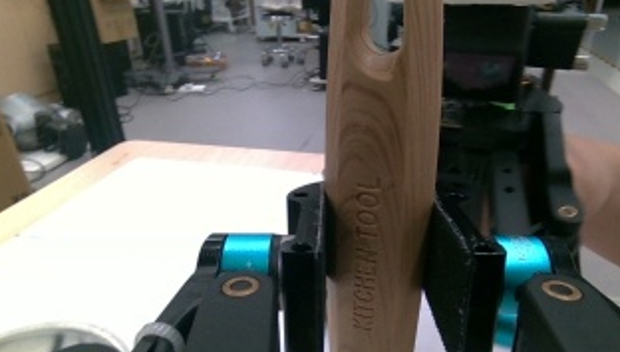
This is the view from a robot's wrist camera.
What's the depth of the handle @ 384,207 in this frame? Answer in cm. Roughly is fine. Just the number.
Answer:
9
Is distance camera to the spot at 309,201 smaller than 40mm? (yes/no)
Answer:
no
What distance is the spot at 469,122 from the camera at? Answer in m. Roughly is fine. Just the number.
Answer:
0.16
